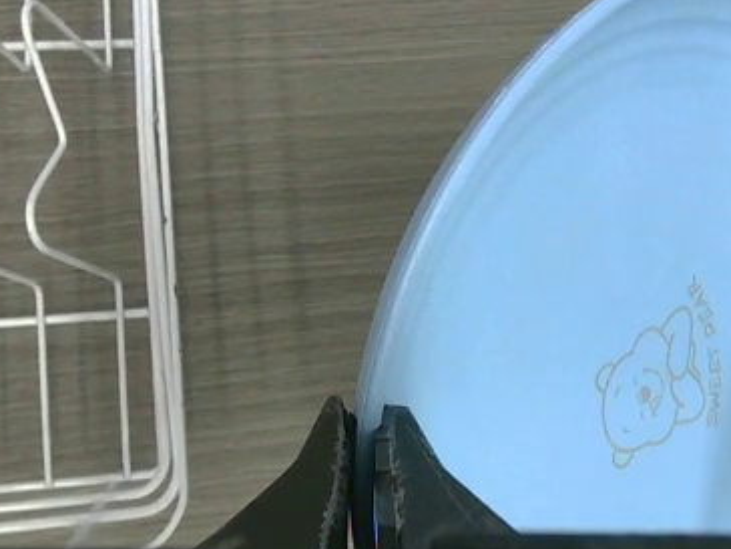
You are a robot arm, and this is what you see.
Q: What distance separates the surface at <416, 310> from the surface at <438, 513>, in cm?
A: About 6.0 centimetres.
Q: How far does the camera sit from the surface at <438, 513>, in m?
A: About 0.089 metres.
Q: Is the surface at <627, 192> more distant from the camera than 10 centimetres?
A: Yes.
